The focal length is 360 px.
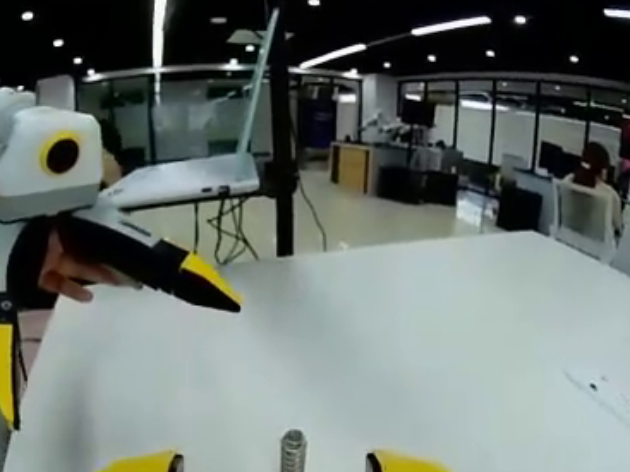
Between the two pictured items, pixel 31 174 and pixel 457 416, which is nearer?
pixel 31 174

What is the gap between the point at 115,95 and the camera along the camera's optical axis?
4.982 m

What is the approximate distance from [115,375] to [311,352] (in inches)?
8.33

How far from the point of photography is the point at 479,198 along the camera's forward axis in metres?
5.129

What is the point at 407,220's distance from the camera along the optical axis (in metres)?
4.202

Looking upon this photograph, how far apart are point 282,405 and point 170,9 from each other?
5183mm

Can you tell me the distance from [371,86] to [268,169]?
6.178 meters

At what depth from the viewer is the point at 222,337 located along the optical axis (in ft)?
1.304

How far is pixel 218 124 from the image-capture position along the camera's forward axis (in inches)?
214.62

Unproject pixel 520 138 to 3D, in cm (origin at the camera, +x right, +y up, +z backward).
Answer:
(325.9, 164.8, -495.0)

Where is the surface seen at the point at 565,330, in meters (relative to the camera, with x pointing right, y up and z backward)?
(0.389, -0.120, -0.446)

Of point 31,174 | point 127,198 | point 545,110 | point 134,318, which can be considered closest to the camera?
point 31,174

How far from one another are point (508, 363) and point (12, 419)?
1.485 ft

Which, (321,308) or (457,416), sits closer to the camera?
(457,416)

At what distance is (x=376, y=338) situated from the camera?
0.412 metres

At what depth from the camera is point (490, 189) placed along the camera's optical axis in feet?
16.599

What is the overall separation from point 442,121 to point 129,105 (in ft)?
17.068

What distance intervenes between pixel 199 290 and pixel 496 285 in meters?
0.547

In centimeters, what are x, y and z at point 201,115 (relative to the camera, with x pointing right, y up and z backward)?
(-171.6, 196.5, -538.4)

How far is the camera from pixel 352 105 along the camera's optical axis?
20.378 ft

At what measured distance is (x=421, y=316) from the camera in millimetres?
468

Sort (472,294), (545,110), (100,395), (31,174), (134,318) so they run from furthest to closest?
(545,110), (472,294), (134,318), (100,395), (31,174)
